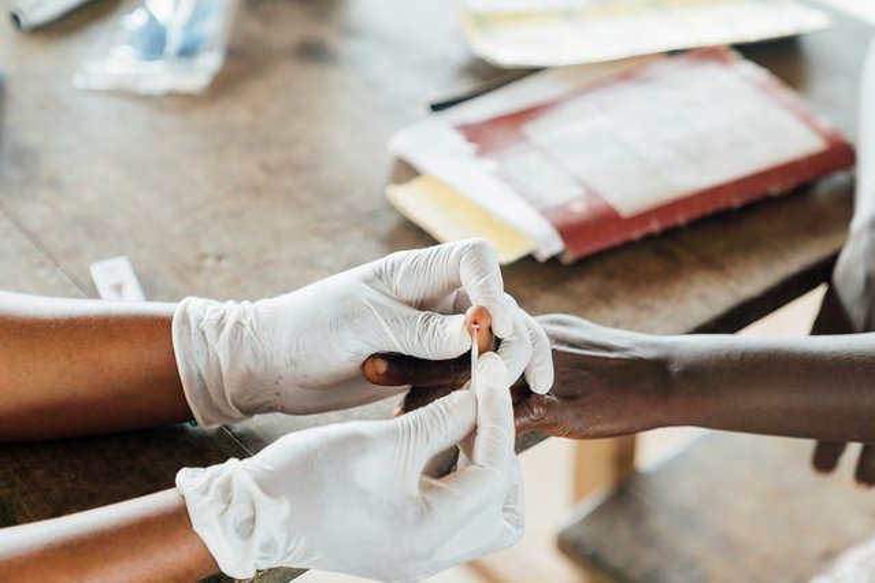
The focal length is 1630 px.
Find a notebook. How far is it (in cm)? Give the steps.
Position in the image: (610, 151)
Opposite edges: (388, 192), (831, 126)
Size in the image = √((831 − 388)² + (192 − 126)²) = 448 px
Physical size ≈ 25.1 cm
Depth = focal length × physical size / size in the image = 1630 × 25.1 / 448 = 91.3 cm
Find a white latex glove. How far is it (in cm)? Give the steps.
Position in the image: (348, 333)
Opposite edges: (178, 366), (515, 303)
Size in the image = √((515 − 178)² + (366 − 303)²) = 343 px
Physical size ≈ 15.7 cm
Depth = focal length × physical size / size in the image = 1630 × 15.7 / 343 = 74.6 cm
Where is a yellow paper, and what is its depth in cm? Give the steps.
Position in the image: (455, 216)
Opposite edges: (389, 186), (531, 251)
Size in the image = √((531 − 389)² + (251 − 186)²) = 156 px
Physical size ≈ 8.4 cm
Depth = focal length × physical size / size in the image = 1630 × 8.4 / 156 = 87.8 cm
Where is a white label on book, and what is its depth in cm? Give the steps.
Position in the image: (670, 134)
Opposite edges: (503, 162), (807, 123)
Size in the image = √((807 − 503)² + (162 − 123)²) = 306 px
Physical size ≈ 17.3 cm
Depth = focal length × physical size / size in the image = 1630 × 17.3 / 306 = 92.2 cm
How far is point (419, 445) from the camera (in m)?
0.69
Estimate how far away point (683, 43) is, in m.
1.01
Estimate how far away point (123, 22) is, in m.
1.03
